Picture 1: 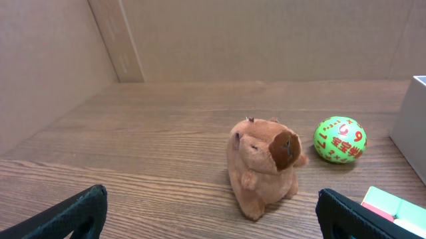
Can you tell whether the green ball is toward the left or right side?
Right
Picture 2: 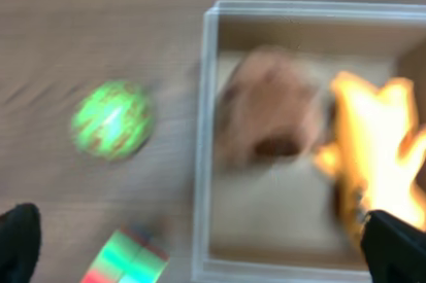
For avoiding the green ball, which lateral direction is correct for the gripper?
Right
